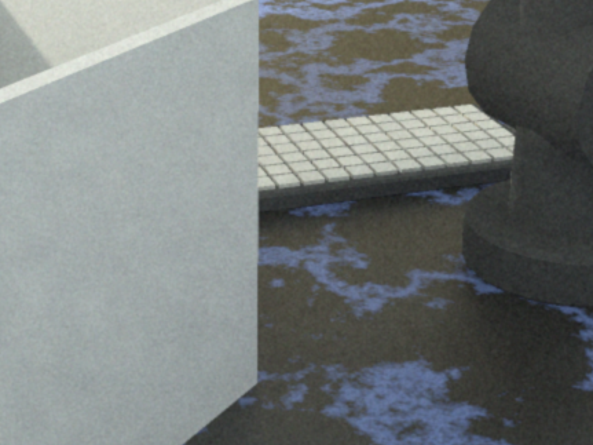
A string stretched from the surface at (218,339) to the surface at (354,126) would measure 15.8 inches.
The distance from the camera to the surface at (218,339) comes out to 26.5 inches.
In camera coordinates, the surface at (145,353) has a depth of 24.2 inches.
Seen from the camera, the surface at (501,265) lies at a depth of 32.1 inches.
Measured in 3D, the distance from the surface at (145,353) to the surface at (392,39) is 29.7 inches.
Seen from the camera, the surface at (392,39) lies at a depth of 51.5 inches.
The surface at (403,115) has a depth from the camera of 41.8 inches.
